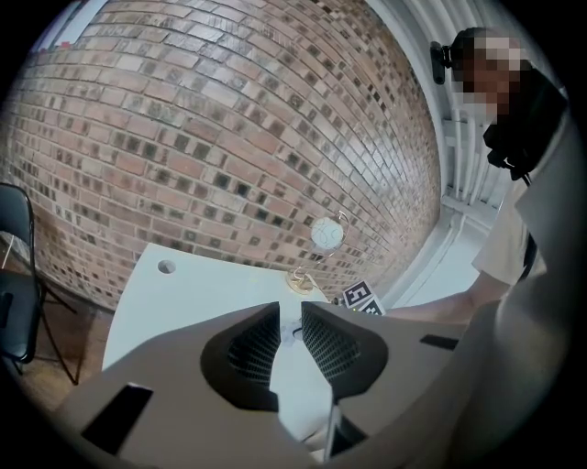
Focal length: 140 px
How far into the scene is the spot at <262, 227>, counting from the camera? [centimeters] 58.0
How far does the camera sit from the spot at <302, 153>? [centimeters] 48.6
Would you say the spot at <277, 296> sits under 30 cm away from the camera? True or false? False.
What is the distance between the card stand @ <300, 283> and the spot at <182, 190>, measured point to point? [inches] 25.1
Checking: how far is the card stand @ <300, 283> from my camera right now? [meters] 0.663
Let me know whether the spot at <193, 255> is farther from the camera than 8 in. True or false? True.
